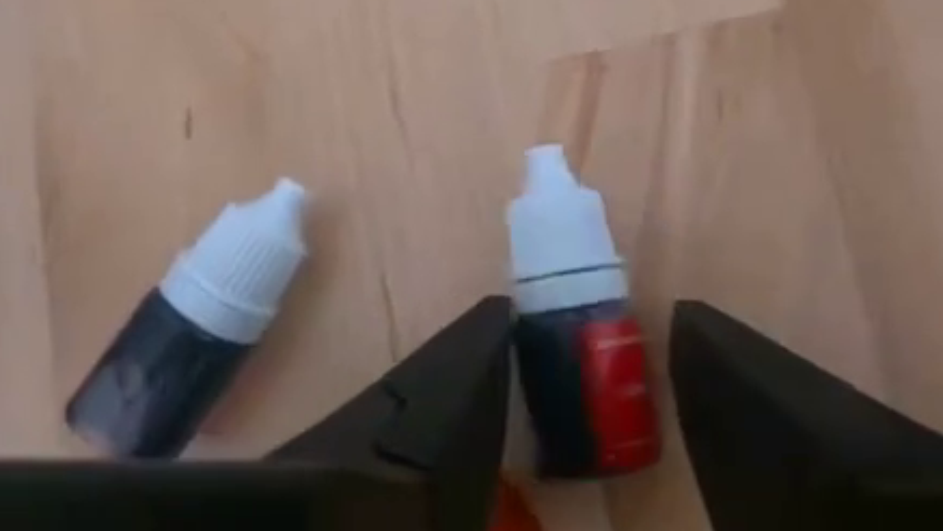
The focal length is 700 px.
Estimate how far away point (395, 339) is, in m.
0.12
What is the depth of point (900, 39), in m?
0.11
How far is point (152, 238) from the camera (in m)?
0.12
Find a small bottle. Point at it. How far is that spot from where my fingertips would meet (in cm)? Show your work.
Where the fingertips would meet: pixel (609, 321), depth ~ 10.9 cm
Small bottle: pixel (160, 378), depth ~ 10.2 cm
Forward = object depth - fingertip depth = 10.2 - 10.9 = -0.7 cm
Right of the fingertips ~ -6.6 cm
Down from the fingertips ~ 0.7 cm
Straight-line distance = sqrt(forward**2 + right**2 + down**2) = sqrt((-0.7)**2 + (-6.6)**2 + 0.7**2) = 6.7 cm
